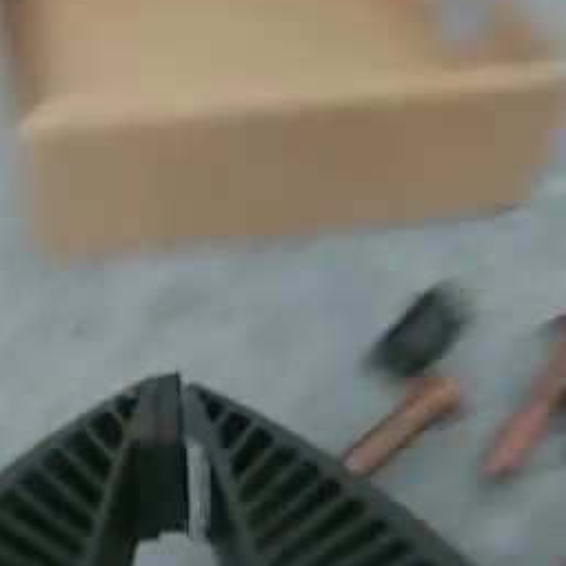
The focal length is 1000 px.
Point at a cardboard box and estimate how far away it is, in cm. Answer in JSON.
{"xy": [254, 47], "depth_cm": 44.7}
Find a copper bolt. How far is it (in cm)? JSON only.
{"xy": [431, 400], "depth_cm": 30.6}
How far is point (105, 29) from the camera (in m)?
0.445
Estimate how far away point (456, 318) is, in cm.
33.1
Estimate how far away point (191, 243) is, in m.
0.352
